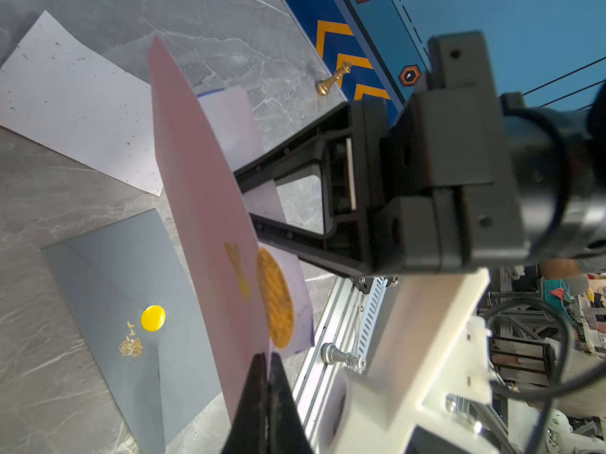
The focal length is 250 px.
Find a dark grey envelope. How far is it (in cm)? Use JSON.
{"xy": [118, 271], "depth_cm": 26.6}
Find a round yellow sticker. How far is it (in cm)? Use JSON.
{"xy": [153, 314], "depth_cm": 27.8}
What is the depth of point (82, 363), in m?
0.24
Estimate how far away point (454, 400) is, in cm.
9.2
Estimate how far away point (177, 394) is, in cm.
27.7
